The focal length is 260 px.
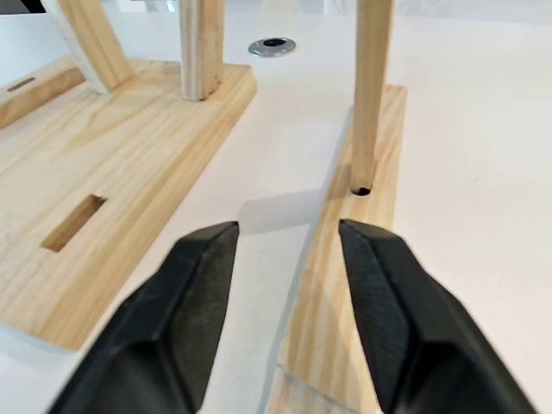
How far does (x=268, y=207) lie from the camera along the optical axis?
163 mm

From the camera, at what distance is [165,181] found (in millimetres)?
152

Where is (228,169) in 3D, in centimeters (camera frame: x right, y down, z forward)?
(-3.6, -3.6, 18.7)

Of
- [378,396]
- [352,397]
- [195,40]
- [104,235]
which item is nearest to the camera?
[378,396]

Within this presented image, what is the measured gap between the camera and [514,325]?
0.365 feet

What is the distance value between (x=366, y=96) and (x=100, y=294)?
0.145m

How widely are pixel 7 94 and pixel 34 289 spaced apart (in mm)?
253

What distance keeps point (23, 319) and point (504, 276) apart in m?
0.209

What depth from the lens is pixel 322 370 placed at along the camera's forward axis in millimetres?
97

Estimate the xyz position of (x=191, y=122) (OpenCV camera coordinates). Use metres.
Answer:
(-0.061, -0.067, 0.182)

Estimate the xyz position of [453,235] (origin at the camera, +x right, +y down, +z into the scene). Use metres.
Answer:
(0.093, 0.008, 0.141)

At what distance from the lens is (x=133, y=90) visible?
21.6 centimetres

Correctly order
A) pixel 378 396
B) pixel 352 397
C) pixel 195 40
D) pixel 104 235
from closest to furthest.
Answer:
1. pixel 378 396
2. pixel 352 397
3. pixel 104 235
4. pixel 195 40

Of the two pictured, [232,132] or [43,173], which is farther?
[232,132]

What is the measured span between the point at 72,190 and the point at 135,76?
14.4 cm

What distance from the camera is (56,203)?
0.139 metres

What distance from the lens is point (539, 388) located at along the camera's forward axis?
0.315ft

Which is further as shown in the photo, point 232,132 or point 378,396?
point 232,132

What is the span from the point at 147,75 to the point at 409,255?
0.862ft

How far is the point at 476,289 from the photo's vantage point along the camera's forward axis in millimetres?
122

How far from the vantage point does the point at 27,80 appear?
0.854 ft

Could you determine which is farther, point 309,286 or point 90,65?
point 90,65
